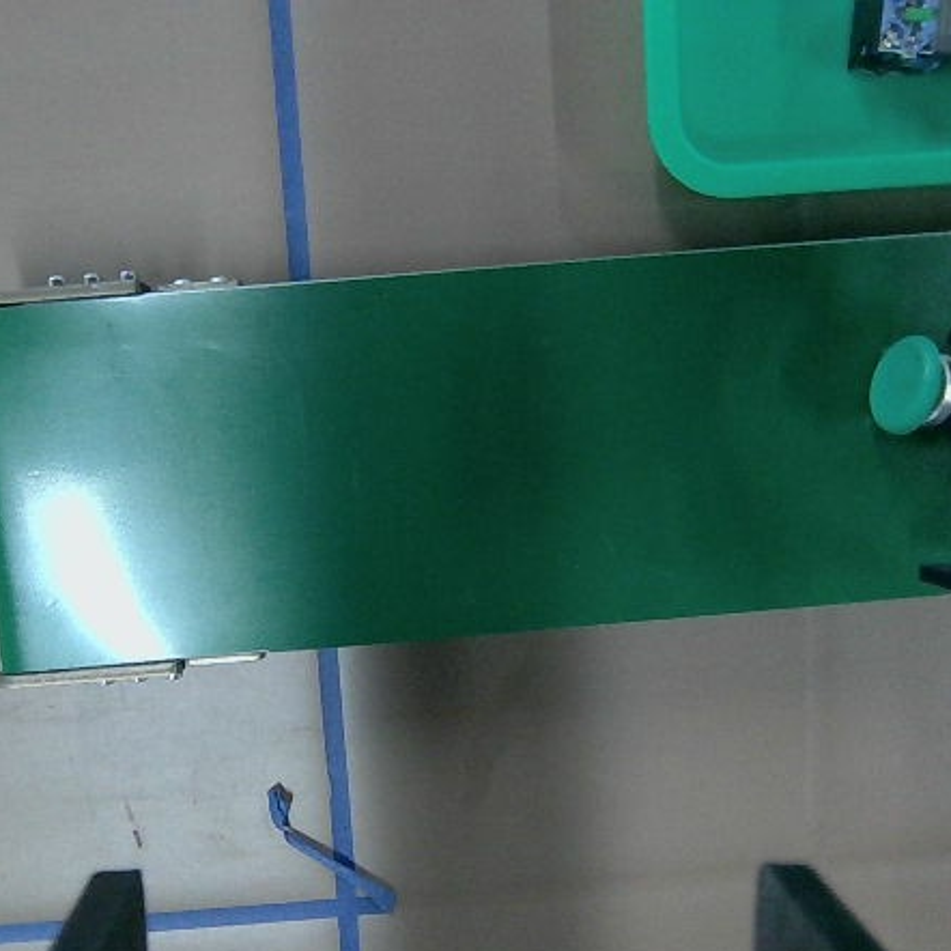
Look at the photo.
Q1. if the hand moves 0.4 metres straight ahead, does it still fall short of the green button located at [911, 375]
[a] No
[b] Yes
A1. [a] No

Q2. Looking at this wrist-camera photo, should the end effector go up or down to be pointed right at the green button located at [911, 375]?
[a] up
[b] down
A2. [a] up

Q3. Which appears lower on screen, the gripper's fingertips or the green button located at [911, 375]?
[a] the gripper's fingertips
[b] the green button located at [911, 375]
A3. [a] the gripper's fingertips

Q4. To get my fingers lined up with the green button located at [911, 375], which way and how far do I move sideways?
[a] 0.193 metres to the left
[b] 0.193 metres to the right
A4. [b] 0.193 metres to the right

